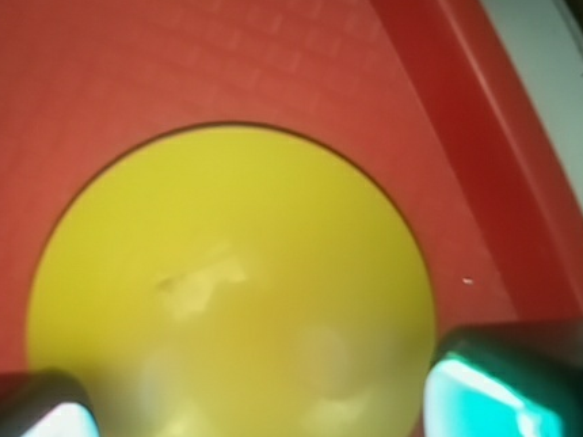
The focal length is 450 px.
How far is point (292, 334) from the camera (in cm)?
7.3
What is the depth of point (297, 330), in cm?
7.3
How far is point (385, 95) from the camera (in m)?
0.117
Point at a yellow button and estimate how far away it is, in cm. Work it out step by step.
Pixel: (228, 285)
Edge pixels: (97, 413), (407, 228)
Apparent size = √((407 - 97)² + (413 - 228)²) = 361 px
Real size ≈ 6.1 cm
Distance = focal length × real size / apparent size = 450 × 6.1 / 361 = 7.6 cm
